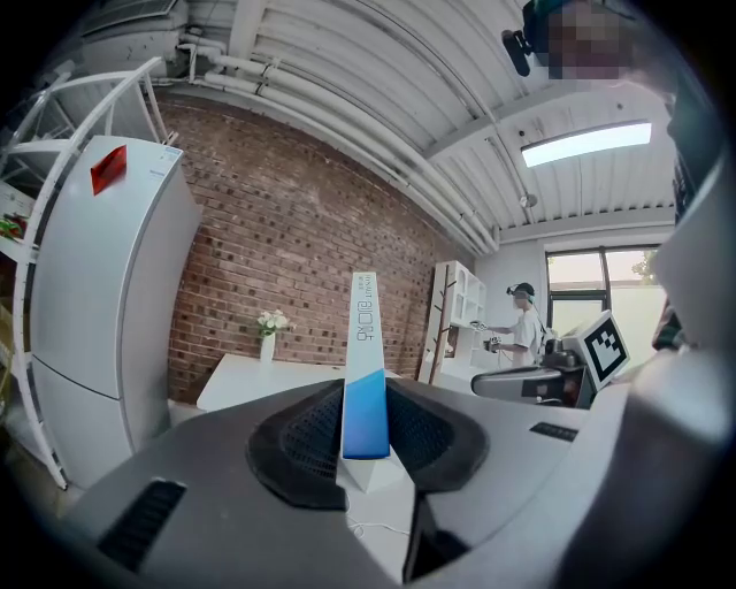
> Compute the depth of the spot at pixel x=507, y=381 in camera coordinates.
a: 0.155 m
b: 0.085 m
a: 0.155 m
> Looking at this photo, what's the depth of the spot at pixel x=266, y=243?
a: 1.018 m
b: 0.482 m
a: 1.018 m
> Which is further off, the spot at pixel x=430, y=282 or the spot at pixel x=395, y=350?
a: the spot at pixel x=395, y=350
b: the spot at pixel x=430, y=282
b: the spot at pixel x=430, y=282
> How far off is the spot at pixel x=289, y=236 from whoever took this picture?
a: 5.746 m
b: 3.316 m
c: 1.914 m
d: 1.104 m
d: 1.104 m
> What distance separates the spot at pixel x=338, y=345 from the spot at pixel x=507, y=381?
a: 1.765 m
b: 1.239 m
b: 1.239 m
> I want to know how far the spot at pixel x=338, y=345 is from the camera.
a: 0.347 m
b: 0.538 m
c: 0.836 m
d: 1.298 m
d: 1.298 m
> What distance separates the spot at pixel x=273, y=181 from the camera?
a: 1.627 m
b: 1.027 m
b: 1.027 m
